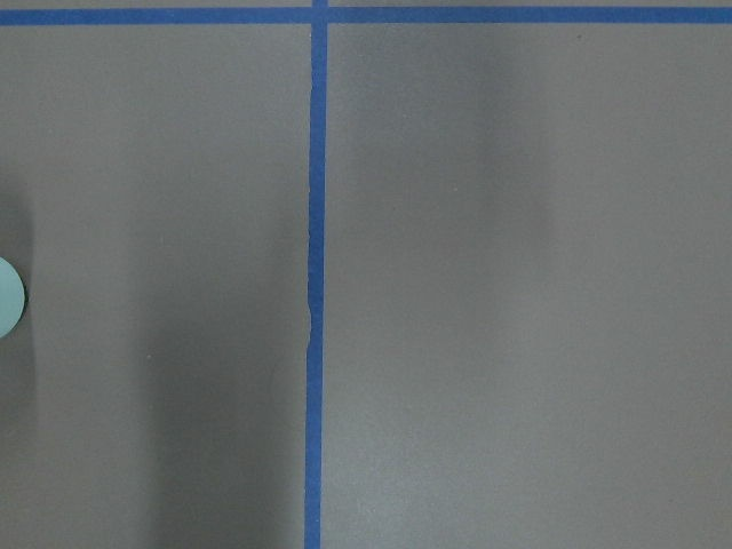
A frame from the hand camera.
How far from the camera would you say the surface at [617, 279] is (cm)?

About 32.6cm

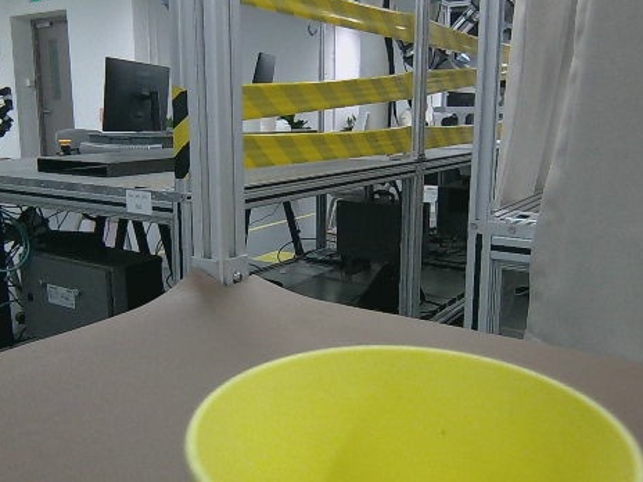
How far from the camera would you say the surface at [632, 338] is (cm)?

About 90.1cm

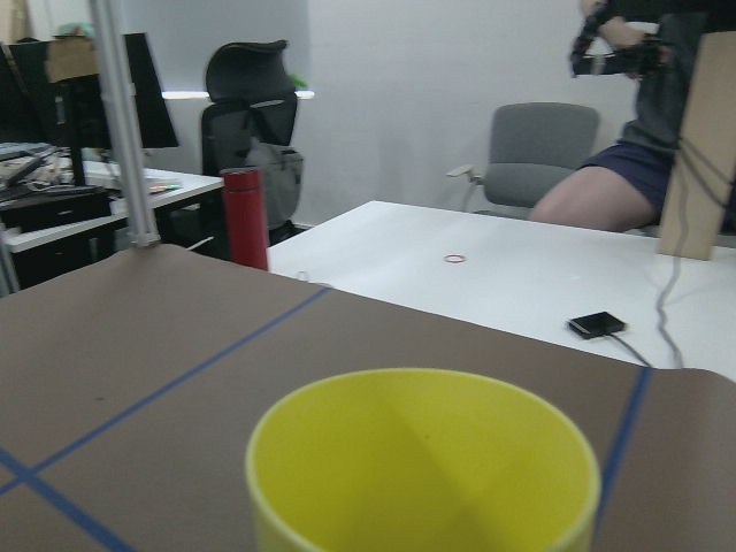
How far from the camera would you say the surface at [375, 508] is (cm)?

About 14.2cm

